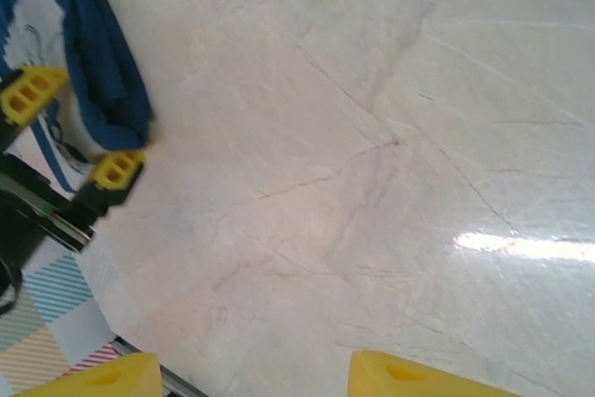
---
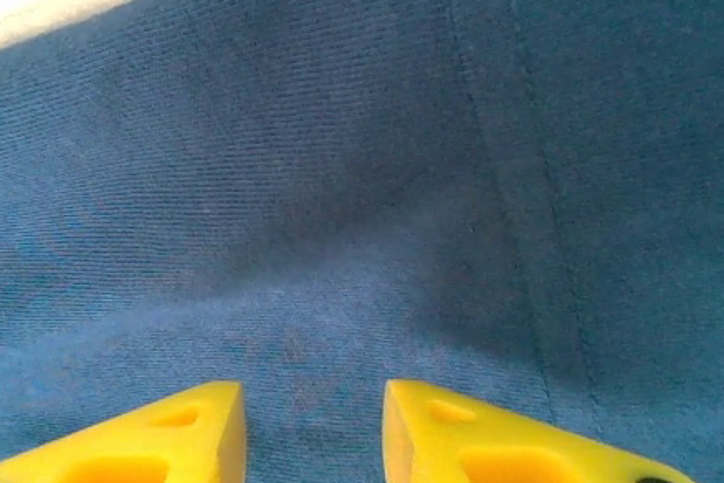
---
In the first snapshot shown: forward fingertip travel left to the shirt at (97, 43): 23.9 cm
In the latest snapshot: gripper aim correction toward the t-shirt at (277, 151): 0.5 cm left, 3.6 cm up
